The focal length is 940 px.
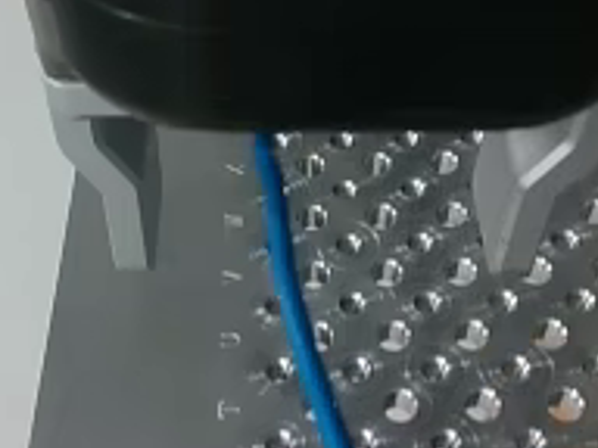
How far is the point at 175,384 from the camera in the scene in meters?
0.241

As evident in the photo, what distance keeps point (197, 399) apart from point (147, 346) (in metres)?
0.021

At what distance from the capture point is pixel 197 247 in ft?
0.879

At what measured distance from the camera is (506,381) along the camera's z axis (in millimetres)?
242

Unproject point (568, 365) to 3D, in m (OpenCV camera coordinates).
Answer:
(0.068, 0.036, 0.244)

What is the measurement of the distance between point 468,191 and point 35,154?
0.479ft

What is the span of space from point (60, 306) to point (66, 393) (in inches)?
1.08

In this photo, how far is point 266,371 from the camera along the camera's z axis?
24.3 centimetres

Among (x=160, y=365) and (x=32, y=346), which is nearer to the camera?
(x=160, y=365)

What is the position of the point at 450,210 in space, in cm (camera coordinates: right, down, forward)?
(4.4, -0.4, 27.6)

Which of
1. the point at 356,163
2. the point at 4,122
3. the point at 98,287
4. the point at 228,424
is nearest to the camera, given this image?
the point at 228,424

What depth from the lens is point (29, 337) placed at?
0.889 ft

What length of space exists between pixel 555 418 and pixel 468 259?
1.96 inches

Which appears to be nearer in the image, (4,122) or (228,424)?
(228,424)

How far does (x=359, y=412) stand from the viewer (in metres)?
0.236

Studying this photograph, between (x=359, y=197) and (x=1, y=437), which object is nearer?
(x=1, y=437)

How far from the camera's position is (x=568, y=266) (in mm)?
263

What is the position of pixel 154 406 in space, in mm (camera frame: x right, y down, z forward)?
(-36, 46, 237)

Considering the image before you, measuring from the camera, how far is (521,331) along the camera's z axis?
0.821ft

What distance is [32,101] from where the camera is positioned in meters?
0.337

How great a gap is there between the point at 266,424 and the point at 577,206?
0.111 metres

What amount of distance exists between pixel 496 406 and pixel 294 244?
0.230 ft

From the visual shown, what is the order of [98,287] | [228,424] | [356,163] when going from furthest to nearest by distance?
[356,163] > [98,287] > [228,424]
